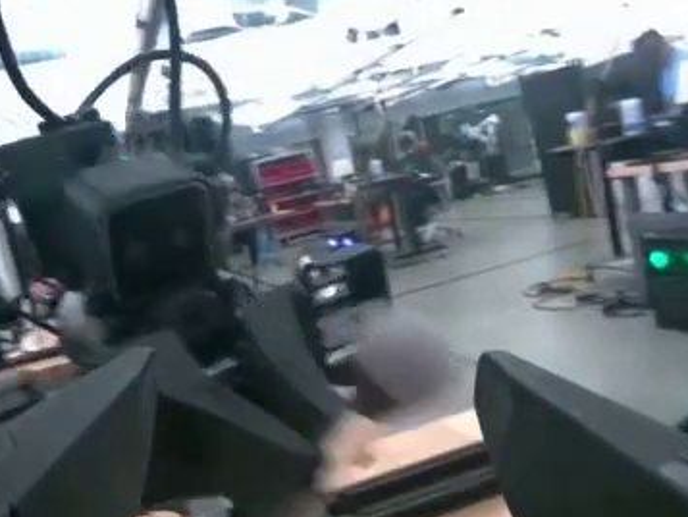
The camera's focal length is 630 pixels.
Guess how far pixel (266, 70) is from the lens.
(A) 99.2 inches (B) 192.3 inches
(B)
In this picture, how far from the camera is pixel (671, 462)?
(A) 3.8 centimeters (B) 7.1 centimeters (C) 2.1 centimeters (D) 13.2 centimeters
(B)
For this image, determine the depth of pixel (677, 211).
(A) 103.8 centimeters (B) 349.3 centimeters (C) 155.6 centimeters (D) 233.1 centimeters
(B)
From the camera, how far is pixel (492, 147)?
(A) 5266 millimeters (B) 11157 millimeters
(A)
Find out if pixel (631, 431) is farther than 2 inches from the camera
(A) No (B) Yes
(B)
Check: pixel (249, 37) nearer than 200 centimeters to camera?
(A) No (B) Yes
(A)
